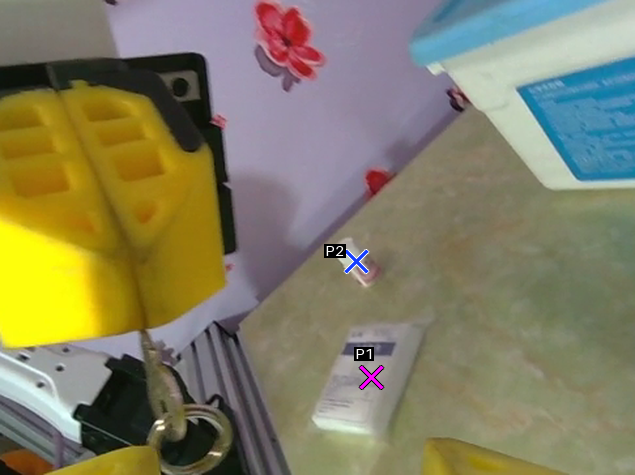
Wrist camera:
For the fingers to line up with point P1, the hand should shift 2.8 in to the right.
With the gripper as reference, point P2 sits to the right.
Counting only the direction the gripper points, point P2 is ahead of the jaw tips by 16.3 in.
